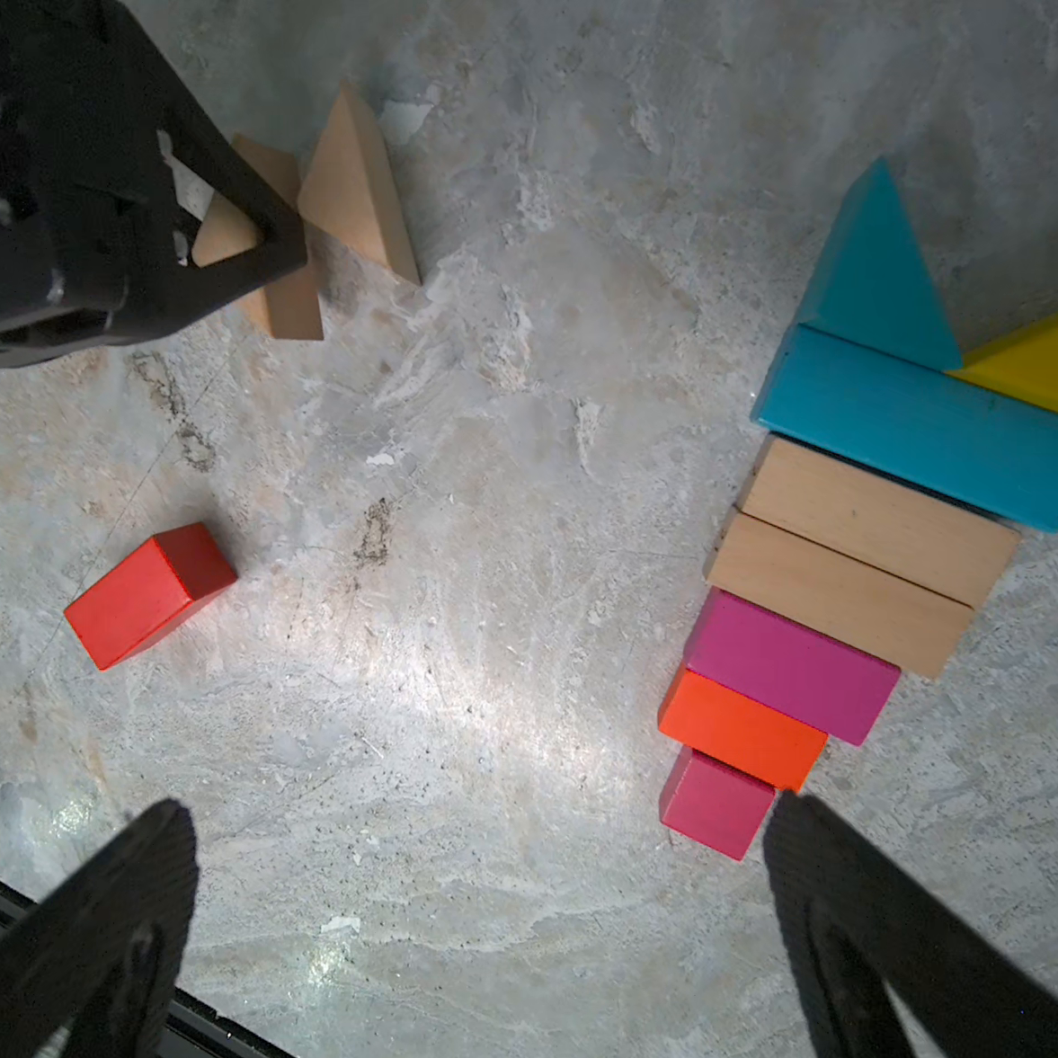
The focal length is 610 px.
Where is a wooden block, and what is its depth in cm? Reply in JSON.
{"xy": [836, 600], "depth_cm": 19.6}
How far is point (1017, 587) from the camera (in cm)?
19.8
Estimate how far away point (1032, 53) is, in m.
0.178
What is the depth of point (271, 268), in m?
0.191
